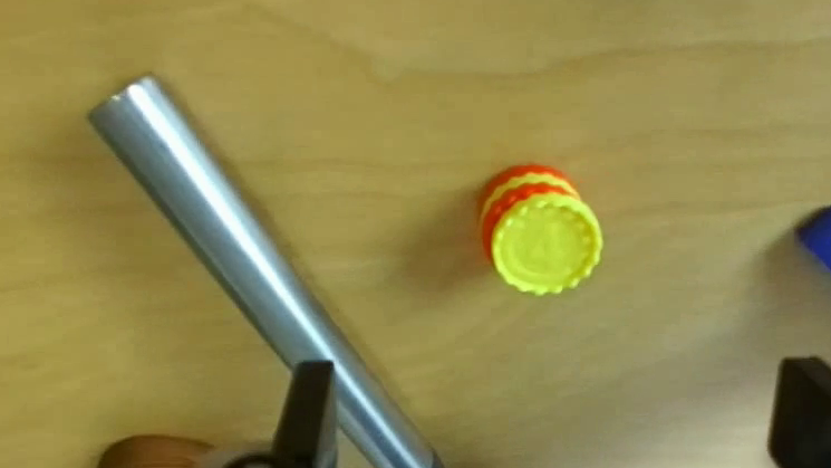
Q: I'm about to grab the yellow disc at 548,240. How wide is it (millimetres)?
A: 30 millimetres
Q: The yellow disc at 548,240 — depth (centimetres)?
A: 22.8 centimetres
